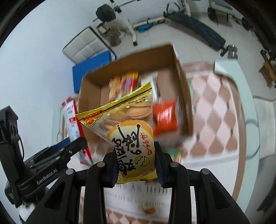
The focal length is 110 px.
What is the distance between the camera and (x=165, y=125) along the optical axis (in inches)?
11.15

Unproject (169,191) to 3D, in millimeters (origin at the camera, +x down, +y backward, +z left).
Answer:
(243, -281, -106)

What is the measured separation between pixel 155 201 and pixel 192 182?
33.3cm

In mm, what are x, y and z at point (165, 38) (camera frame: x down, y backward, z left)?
(-1109, -1150, -383)

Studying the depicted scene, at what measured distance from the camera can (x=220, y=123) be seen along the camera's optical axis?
0.256 m

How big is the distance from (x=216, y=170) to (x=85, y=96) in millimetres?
528

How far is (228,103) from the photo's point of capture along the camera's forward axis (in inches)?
9.83

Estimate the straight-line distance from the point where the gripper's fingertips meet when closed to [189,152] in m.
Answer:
0.230

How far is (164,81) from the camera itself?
34.3cm

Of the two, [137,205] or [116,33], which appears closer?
[137,205]

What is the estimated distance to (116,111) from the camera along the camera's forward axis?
101 mm

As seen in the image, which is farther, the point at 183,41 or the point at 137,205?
the point at 183,41

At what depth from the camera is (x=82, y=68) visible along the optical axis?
2.690 ft

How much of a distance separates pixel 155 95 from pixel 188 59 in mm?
1004

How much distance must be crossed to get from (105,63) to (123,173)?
0.850 m

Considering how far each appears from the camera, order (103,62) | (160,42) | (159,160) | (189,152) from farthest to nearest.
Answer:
(160,42) > (103,62) > (189,152) > (159,160)

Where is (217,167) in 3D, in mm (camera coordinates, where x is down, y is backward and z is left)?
(160, -243, -257)

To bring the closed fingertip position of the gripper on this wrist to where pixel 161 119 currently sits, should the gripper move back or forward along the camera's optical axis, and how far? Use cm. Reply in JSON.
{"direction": "forward", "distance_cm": 15.8}

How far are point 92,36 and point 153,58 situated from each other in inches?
29.67

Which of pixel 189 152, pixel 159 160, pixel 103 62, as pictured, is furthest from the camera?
pixel 103 62

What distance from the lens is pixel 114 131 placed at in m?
0.099

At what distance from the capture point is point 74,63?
85.8 cm

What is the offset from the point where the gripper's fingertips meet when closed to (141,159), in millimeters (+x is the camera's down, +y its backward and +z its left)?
(5, 30, -2)

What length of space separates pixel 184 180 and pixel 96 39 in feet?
3.398

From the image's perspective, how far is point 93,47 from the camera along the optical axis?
76.3 cm

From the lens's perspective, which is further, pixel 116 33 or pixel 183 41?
pixel 116 33

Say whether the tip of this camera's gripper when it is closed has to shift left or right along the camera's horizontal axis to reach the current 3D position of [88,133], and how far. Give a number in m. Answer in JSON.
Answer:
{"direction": "left", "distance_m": 0.175}
